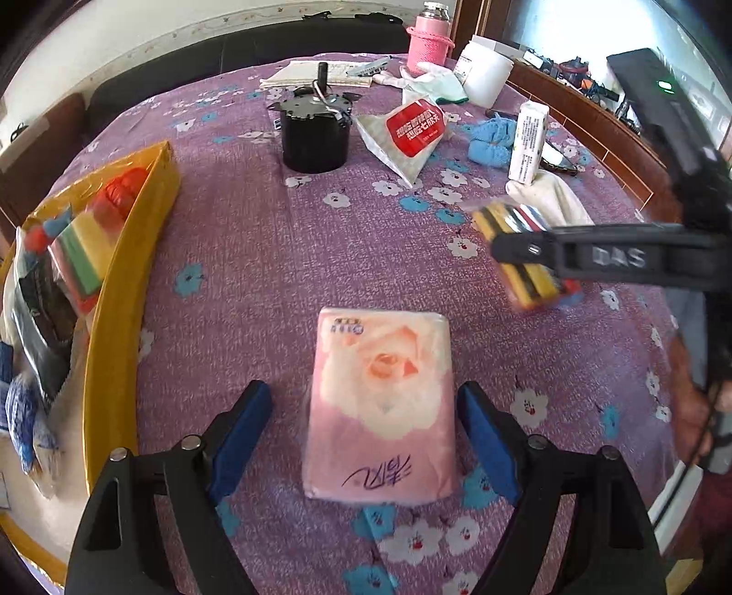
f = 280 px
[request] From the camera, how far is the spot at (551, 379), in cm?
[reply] 13.2 cm.
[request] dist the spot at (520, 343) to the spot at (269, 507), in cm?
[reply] 15.2 cm.
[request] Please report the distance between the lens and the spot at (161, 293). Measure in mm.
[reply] 140 mm.
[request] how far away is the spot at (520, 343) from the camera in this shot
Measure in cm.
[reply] 14.1 cm.
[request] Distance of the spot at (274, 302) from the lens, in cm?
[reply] 14.3 cm.
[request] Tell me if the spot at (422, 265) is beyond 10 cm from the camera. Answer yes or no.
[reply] Yes.
